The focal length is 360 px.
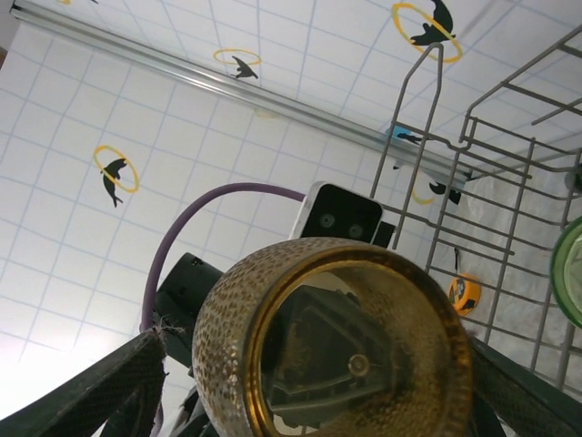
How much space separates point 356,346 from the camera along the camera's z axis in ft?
0.317

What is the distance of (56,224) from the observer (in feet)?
2.274

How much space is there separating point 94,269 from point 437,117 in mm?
693

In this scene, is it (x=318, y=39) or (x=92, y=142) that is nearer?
(x=318, y=39)

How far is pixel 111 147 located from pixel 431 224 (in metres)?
0.629

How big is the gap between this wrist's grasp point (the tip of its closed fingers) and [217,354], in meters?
0.023

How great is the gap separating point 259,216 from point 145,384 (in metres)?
0.642

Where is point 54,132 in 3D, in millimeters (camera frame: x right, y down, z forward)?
(-476, -171, 698)

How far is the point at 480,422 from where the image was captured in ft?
0.259

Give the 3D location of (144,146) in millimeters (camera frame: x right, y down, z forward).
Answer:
(-301, -146, 710)

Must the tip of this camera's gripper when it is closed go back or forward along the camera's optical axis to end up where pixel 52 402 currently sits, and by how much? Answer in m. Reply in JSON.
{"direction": "back", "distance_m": 0.036}

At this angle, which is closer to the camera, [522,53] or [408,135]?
[522,53]

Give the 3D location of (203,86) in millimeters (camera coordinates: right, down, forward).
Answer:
(-182, -264, 709)

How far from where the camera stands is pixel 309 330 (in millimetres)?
97

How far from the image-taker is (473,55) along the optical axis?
406mm

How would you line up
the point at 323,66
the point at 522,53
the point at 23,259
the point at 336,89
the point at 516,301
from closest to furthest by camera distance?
1. the point at 522,53
2. the point at 516,301
3. the point at 323,66
4. the point at 336,89
5. the point at 23,259

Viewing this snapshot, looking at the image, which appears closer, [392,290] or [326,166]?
[392,290]

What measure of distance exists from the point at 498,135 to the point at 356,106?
23.7 centimetres

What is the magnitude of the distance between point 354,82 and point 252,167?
0.267 metres

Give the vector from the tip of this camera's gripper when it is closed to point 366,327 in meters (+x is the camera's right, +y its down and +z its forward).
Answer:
(0.018, -0.005, 0.003)

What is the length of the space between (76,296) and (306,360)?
74.5 centimetres

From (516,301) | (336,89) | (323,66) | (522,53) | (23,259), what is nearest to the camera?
(522,53)

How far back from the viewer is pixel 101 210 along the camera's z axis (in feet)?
2.299

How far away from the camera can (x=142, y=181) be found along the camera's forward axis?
70.8 centimetres

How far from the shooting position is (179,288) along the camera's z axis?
9.62 inches

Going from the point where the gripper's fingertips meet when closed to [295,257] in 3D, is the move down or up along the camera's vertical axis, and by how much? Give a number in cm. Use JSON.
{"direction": "up", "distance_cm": 2.5}

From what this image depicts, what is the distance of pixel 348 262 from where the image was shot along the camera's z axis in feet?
0.289
